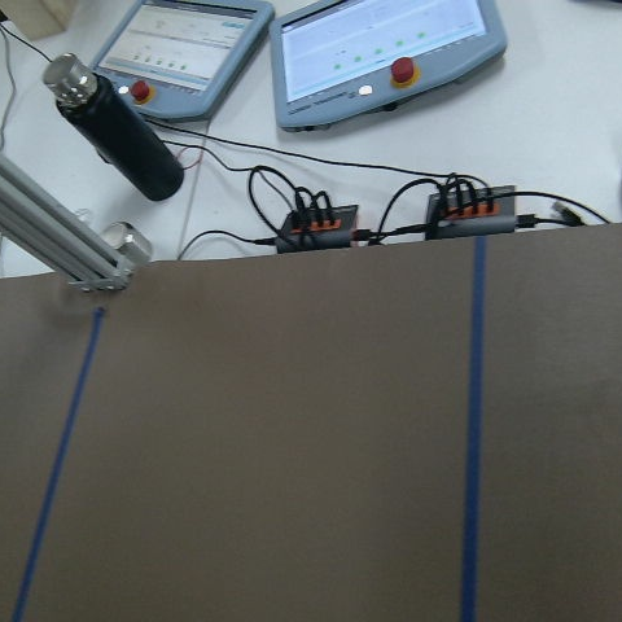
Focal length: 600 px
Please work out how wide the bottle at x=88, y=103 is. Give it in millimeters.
65mm.
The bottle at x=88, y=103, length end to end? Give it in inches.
9.0in.
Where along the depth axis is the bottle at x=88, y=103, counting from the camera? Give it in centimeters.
70.6cm.
